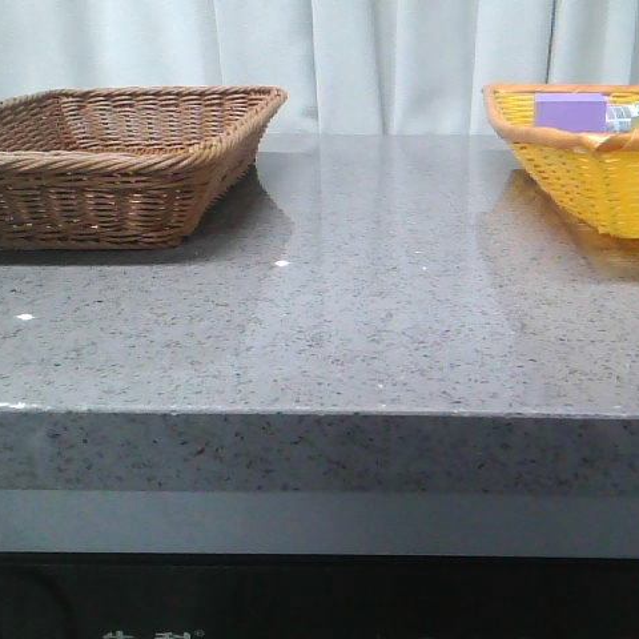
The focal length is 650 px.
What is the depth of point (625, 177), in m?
0.34
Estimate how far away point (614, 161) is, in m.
0.33
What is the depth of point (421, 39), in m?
0.79
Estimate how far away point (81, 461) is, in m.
0.26
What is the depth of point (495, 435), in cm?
25.2
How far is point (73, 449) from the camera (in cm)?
25.9
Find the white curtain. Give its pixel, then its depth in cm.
(342, 67), 79.7 cm
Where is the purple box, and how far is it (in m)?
(573, 111), 0.568 m
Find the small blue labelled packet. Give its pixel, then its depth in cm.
(617, 119), 64.0 cm
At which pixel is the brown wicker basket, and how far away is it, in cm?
(63, 167), 35.9 cm
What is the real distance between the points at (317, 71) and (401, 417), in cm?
66.5
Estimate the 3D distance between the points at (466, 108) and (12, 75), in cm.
57.0
